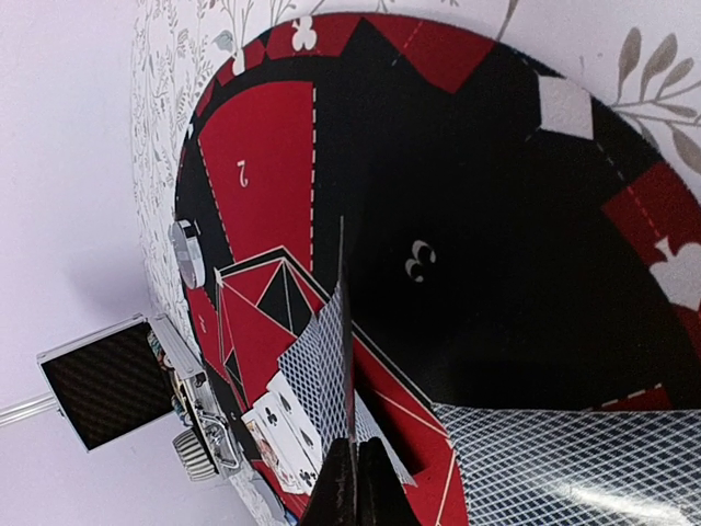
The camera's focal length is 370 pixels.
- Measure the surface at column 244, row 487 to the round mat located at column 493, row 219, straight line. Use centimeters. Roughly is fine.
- 63 cm
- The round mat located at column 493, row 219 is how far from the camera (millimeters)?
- 85 mm
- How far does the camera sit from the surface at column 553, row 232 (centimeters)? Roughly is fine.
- 7 cm
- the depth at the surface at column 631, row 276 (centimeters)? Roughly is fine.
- 6 cm
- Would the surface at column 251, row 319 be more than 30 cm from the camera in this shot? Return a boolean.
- False
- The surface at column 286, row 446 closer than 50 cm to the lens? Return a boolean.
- True
